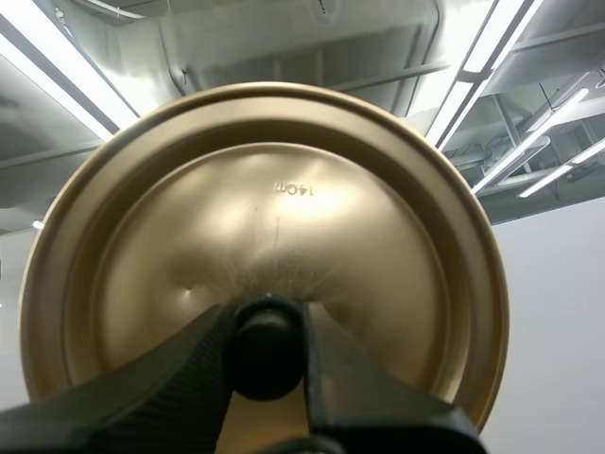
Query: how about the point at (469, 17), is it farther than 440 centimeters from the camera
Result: no
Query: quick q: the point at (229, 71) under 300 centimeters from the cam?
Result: yes
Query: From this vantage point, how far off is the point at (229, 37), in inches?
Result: The camera is 69.8 inches from the point at (229, 37).
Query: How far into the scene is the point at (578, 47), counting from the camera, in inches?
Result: About 83.8 inches from the camera.
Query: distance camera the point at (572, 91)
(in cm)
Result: About 296.1 centimeters.
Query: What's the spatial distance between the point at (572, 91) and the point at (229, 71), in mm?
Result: That's roughly 2775 millimeters.
